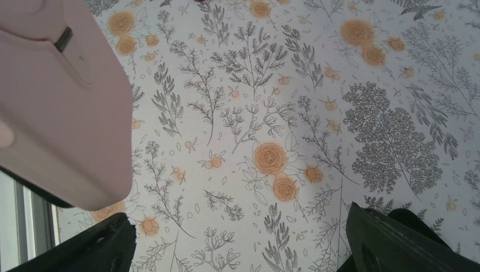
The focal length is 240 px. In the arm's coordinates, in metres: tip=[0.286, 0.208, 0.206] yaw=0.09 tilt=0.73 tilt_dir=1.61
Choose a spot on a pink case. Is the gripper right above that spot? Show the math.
Pink case: pixel (67, 116)
Going straight down, the gripper lands at: (241, 215)
Offset right in the picture ≈ -0.049 m
Offset up in the picture ≈ 0.028 m
Picture right, in the arm's axes = (cos(yaw), sin(yaw)) = (cos(0.09), sin(0.09)) = (0.996, 0.090)
Picture up, in the arm's axes = (-sin(yaw), cos(yaw)) = (-0.090, 0.996)
Move = offset right × picture right + offset up × picture up = -0.049 × (0.996, 0.090) + 0.028 × (-0.090, 0.996) = (-0.051, 0.023) m
Goal = tip + move = (0.286, 0.208) + (-0.051, 0.023) = (0.235, 0.231) m
Length of the move = √((-0.051)² + 0.023²) = 0.056 m
Lined up (within 0.02 m)? 0.056 ≥ 0.02, so no
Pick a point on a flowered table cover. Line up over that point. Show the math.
Flowered table cover: pixel (307, 97)
Going straight down, the gripper lands at: (241, 215)
Offset right in the picture ≈ 0.087 m
Offset up in the picture ≈ 0.147 m
Picture right, in the arm's axes = (cos(yaw), sin(yaw)) = (cos(0.09), sin(0.09)) = (0.996, 0.090)
Picture up, in the arm's axes = (-sin(yaw), cos(yaw)) = (-0.090, 0.996)
Move = offset right × picture right + offset up × picture up = 0.087 × (0.996, 0.090) + 0.147 × (-0.090, 0.996) = (0.073, 0.154) m
Goal = tip + move = (0.286, 0.208) + (0.073, 0.154) = (0.359, 0.362) m
Length of the move = √(0.073² + 0.154²) = 0.170 m
Lined up before moving (within 0.02 m)? 0.170 ≥ 0.02, so no
